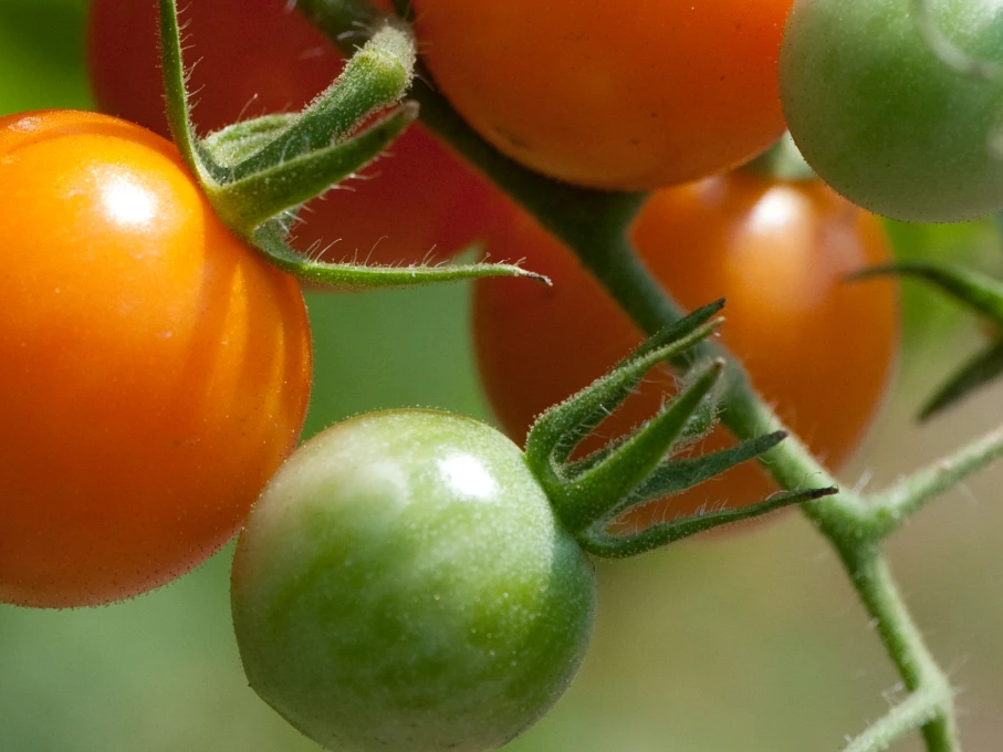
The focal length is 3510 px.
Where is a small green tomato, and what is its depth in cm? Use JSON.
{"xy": [410, 591], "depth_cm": 19.4}
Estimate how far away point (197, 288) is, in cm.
20.4
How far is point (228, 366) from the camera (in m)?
0.20
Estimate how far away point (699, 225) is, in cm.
23.7
